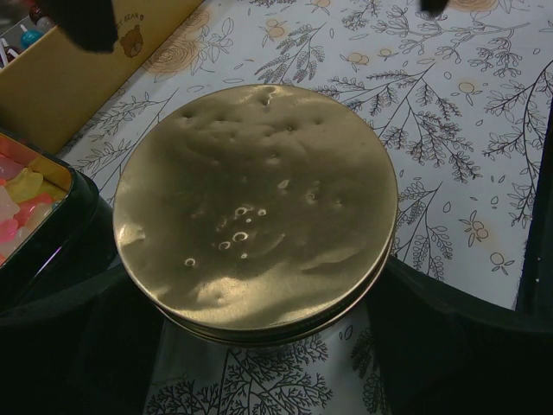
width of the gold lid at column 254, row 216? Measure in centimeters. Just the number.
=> 7.8
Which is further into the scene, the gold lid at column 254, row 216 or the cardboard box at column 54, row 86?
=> cardboard box
